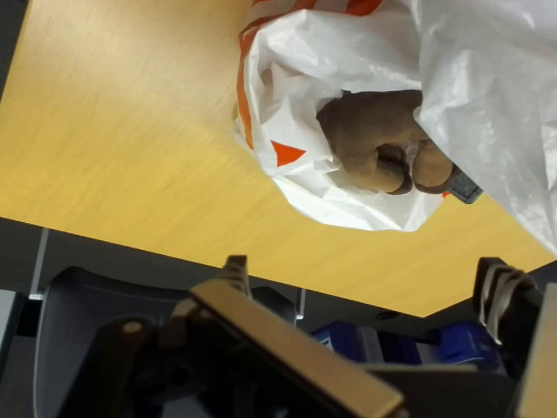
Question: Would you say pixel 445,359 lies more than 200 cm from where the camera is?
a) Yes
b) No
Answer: a) Yes

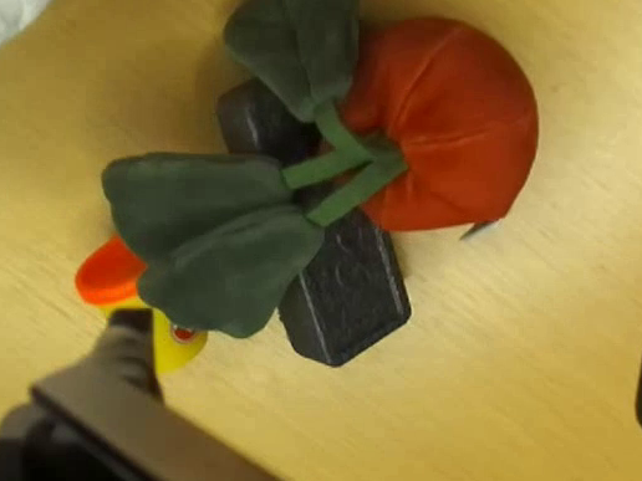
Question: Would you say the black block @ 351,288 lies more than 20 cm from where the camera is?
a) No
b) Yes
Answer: b) Yes

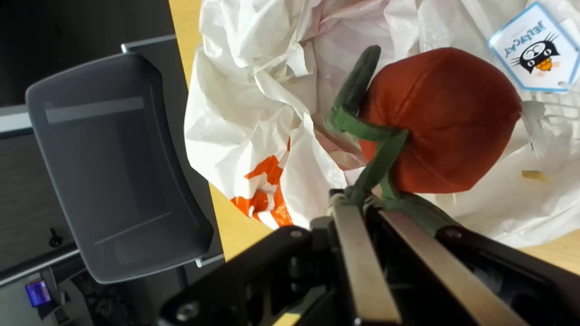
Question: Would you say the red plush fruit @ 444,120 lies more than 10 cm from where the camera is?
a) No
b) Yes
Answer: b) Yes

